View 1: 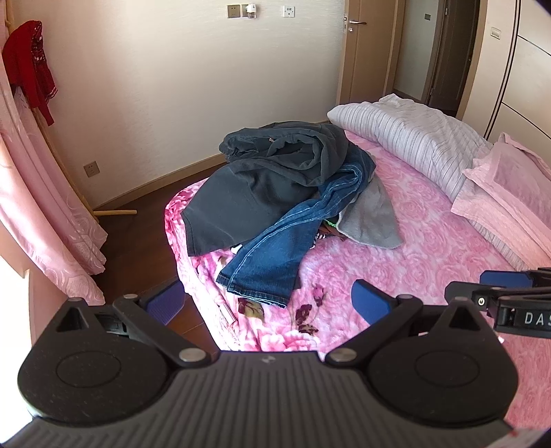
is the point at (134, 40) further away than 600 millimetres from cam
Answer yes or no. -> Yes
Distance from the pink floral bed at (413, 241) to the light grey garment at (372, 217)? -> 149 millimetres
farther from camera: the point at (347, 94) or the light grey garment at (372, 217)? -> The point at (347, 94)
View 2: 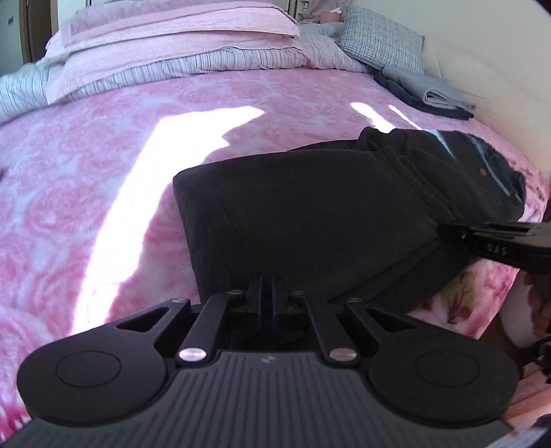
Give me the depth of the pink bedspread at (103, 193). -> 258 millimetres
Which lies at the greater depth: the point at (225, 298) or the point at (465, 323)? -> The point at (465, 323)
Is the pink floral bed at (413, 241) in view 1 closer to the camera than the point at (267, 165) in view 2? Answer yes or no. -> No
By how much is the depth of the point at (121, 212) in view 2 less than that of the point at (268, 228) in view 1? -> 239 millimetres
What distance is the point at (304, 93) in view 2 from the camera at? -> 582 millimetres
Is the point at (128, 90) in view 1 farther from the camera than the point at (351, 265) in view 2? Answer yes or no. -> Yes
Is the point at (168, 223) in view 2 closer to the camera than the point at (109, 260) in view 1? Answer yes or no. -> Yes
